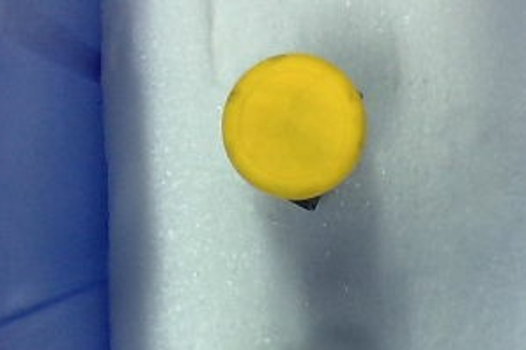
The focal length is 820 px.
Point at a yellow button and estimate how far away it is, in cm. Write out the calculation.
Location: (293, 122)
Opposite edges: (293, 53), (293, 198)
Apparent span = 198 - 53 = 145 px
Real span ≈ 3.9 cm
Distance = focal length × real span / apparent span = 820 × 3.9 / 145 = 22.1 cm
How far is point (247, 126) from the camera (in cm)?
21.9
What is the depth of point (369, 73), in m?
0.294
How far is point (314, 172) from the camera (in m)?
0.219
